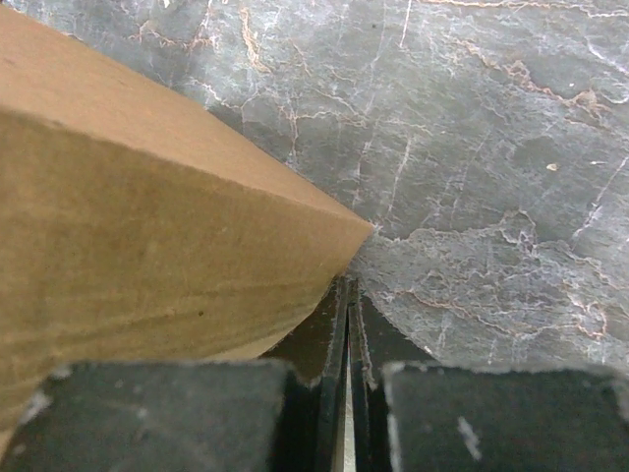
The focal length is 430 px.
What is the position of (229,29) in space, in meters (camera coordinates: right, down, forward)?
(-0.035, -0.086, 0.181)

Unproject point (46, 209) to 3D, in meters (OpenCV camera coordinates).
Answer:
(-0.032, -0.003, 0.054)

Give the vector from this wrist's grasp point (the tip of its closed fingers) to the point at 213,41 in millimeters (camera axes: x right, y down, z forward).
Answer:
(-54, -99, 35)

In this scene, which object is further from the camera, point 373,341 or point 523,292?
point 523,292

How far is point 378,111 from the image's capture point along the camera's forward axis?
0.153m

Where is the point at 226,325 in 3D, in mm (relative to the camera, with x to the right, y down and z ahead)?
(-20, 20, 99)

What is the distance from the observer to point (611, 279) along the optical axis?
120 mm

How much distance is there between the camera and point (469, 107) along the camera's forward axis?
13.9cm

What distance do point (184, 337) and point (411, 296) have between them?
8.4 centimetres

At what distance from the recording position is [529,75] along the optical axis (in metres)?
0.131

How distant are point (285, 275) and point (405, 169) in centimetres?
6.3

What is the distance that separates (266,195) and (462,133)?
3.24 inches

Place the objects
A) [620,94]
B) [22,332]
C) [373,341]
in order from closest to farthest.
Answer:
1. [22,332]
2. [373,341]
3. [620,94]

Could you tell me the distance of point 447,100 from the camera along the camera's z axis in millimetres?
142

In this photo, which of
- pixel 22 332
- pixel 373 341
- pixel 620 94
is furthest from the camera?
pixel 620 94

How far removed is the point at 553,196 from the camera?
128 millimetres

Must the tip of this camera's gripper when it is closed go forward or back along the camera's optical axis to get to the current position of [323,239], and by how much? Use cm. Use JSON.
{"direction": "back", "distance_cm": 2.6}

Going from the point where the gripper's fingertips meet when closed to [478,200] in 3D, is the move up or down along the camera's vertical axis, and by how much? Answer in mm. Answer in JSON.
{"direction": "up", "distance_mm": 29}

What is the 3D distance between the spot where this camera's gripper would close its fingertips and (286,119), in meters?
0.070

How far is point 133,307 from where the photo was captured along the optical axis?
0.072 meters

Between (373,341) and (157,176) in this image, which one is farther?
(373,341)

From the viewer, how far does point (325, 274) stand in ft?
0.454

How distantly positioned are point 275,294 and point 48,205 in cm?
6.5

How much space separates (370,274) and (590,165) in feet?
0.261

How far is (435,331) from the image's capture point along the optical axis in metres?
0.142
